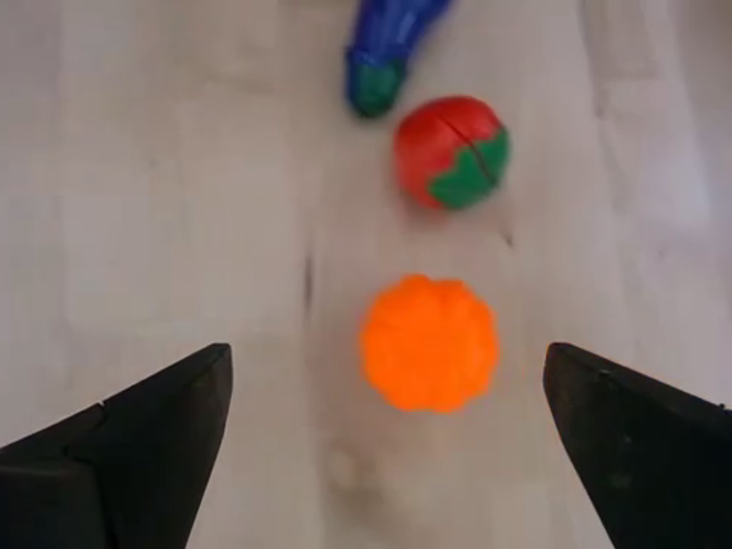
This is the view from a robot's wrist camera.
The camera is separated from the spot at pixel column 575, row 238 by 22.4 centimeters.
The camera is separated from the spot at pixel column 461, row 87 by 22.5 centimeters.
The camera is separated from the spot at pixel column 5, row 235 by 18.6 centimeters.
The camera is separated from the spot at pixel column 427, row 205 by 19.8 centimeters.
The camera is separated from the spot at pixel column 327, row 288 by 20.4 centimeters.
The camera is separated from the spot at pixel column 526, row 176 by 22.4 centimeters.
